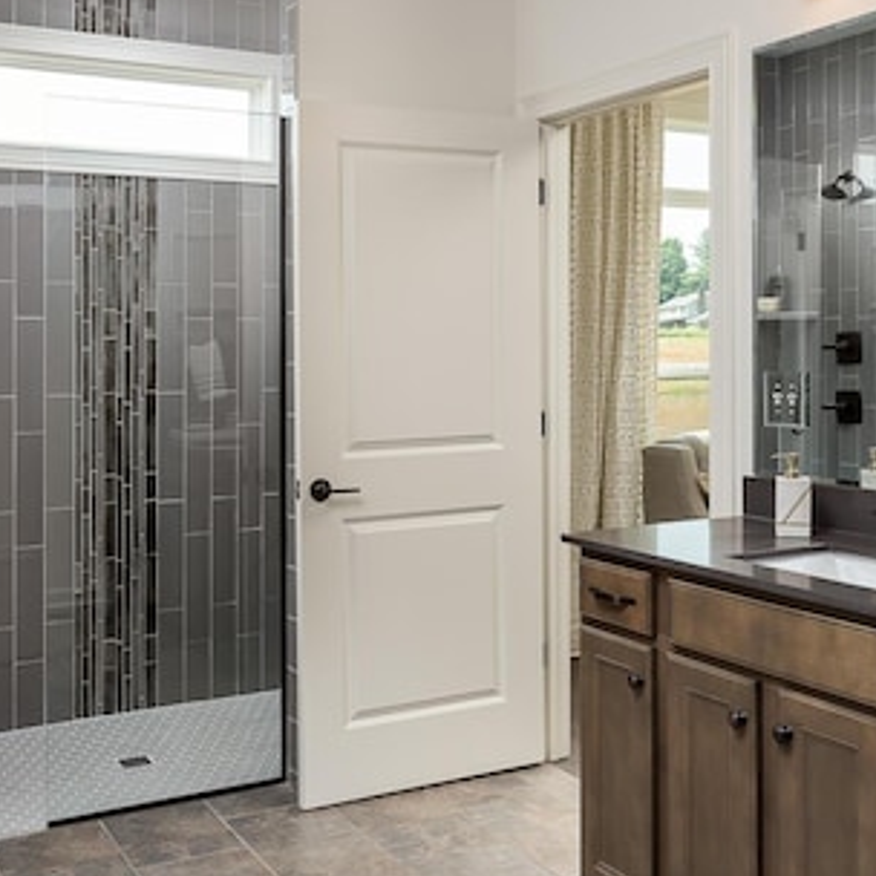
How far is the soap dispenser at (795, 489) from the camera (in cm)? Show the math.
Endpoints: (794, 452), (793, 538)
Actual size ≈ 20.8 cm
Size in the image = √((794 - 793)² + (538 - 452)²) = 86 px
Focal length ≈ 1200 px
Depth = focal length · actual size / size in the image = 1200 · 20.8 / 86 = 290.2 cm
